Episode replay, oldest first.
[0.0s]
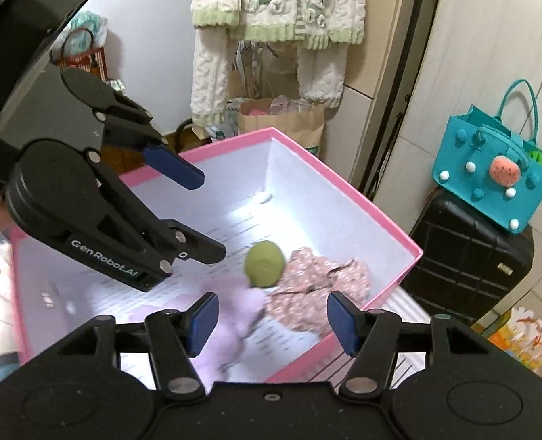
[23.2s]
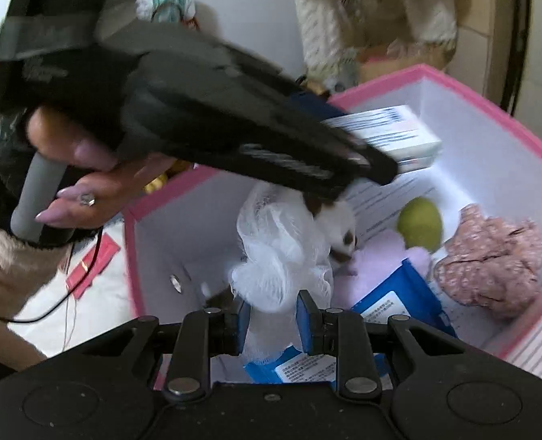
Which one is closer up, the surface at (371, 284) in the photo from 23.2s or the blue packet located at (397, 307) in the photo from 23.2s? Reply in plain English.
Looks like the blue packet located at (397, 307) in the photo from 23.2s.
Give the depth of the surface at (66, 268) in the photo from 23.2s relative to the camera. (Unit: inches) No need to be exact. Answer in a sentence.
I'd say 27 in.
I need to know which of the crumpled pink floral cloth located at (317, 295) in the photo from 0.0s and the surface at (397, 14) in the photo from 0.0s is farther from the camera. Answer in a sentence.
The surface at (397, 14) in the photo from 0.0s is deeper.
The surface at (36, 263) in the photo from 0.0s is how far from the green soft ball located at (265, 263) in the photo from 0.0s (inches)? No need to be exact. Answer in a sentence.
It comes to 9 in.
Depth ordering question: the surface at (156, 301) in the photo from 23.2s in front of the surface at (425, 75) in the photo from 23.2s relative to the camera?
Yes.
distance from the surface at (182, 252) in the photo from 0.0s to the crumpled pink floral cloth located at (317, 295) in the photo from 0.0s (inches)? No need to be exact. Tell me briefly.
About 5 in apart.
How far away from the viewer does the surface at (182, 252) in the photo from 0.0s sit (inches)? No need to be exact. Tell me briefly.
6 in from the camera.
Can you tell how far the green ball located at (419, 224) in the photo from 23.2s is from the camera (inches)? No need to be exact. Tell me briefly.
Roughly 9 in.
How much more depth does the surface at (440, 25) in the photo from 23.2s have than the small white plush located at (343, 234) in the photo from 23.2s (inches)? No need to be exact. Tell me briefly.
Around 21 in, I think.
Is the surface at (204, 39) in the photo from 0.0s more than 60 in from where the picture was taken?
No.
